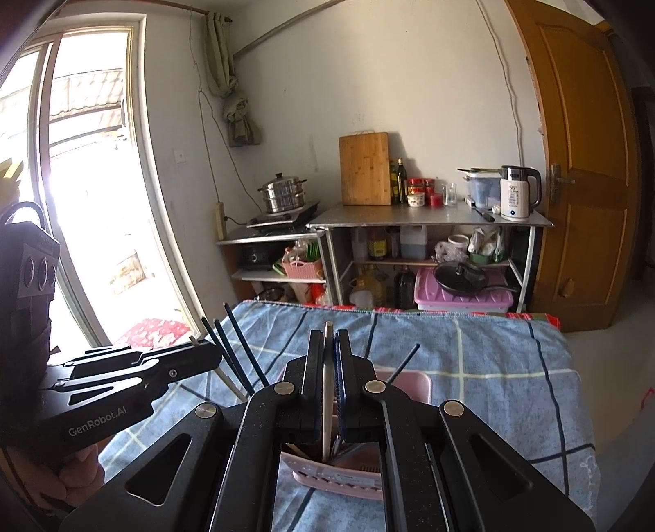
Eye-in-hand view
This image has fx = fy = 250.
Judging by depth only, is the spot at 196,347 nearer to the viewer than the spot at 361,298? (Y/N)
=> Y.
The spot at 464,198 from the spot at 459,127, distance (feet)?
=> 1.4 ft.
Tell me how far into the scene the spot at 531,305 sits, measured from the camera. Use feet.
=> 3.5 ft.
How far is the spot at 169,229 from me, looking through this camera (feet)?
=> 4.0 ft.
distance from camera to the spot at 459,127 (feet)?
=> 3.6 ft.
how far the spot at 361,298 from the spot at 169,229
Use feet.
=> 4.0 ft.
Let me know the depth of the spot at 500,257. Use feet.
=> 4.0 ft.
